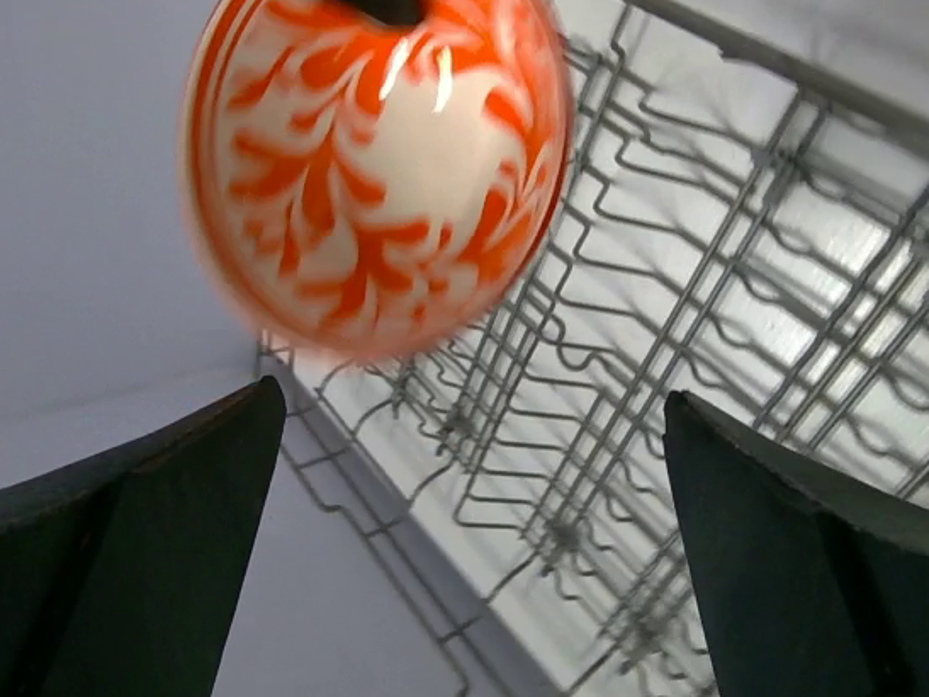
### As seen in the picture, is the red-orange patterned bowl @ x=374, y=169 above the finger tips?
Yes.

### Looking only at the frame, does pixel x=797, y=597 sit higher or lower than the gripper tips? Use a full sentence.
In the frame, pixel x=797, y=597 appears lower than the gripper tips.

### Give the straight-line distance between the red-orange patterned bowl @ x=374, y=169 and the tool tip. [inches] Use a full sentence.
From the end effector fingertips to the red-orange patterned bowl it is 3.3 in.

